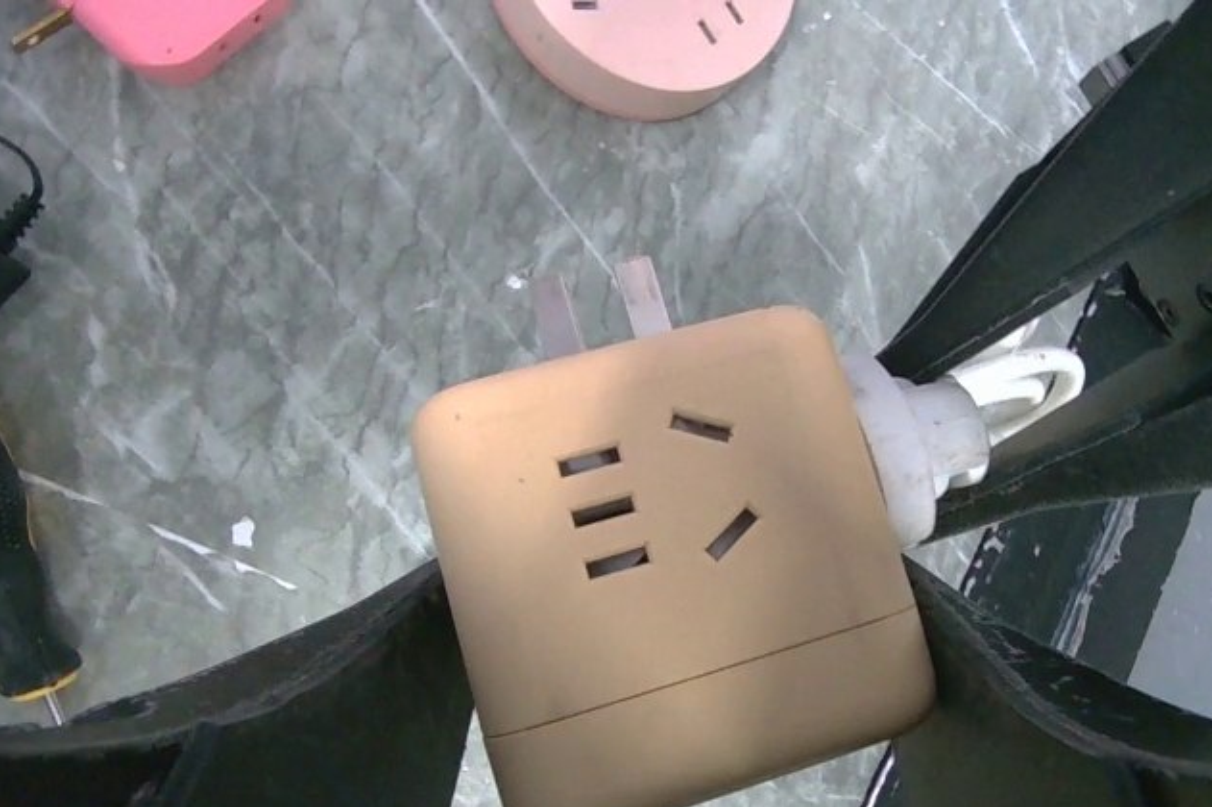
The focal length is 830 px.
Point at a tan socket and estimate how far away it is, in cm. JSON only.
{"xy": [669, 548], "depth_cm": 10.0}
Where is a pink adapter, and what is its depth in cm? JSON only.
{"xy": [642, 58], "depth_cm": 25.4}
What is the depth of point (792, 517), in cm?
10.3
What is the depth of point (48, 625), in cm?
21.3
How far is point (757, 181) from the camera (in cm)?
30.6
